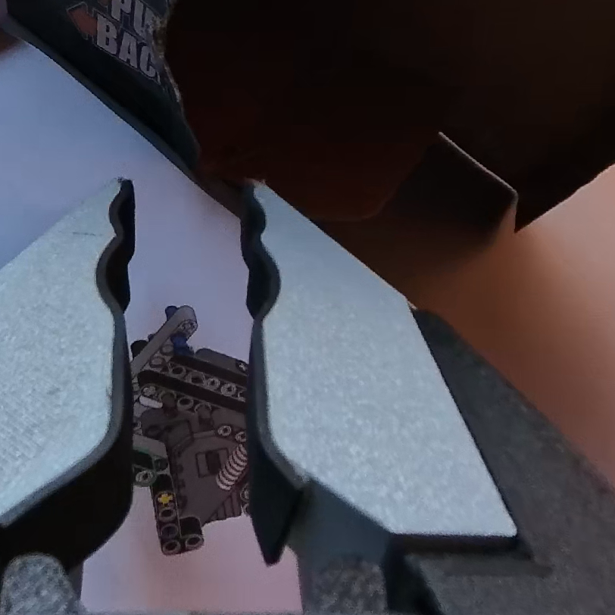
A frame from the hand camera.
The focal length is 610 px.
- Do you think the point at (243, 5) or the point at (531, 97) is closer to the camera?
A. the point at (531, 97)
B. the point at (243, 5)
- B
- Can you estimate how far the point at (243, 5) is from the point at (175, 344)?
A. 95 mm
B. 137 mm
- A
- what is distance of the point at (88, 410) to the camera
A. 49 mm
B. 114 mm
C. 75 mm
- C
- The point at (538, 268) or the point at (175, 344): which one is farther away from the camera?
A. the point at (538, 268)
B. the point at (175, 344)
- A
